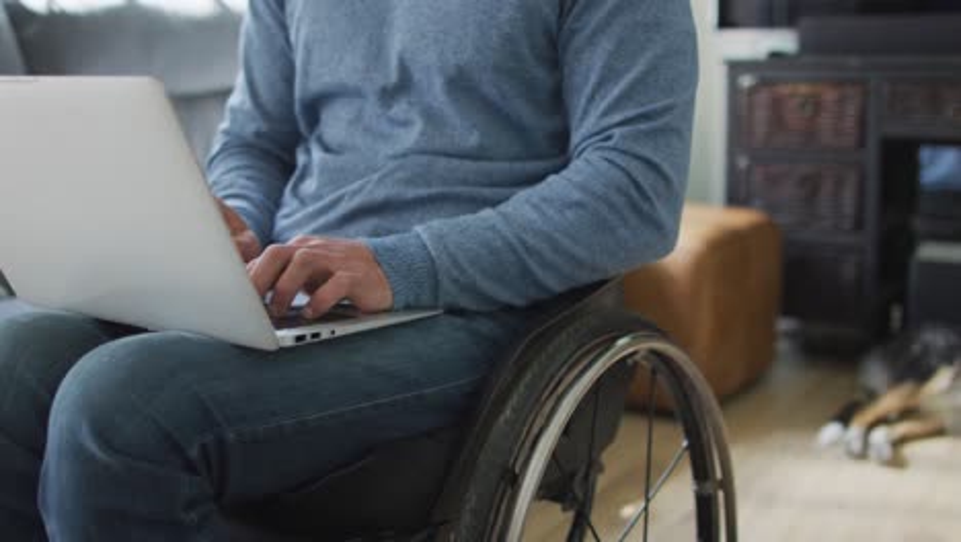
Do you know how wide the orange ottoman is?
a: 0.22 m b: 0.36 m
b
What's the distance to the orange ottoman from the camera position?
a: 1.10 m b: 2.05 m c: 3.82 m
c
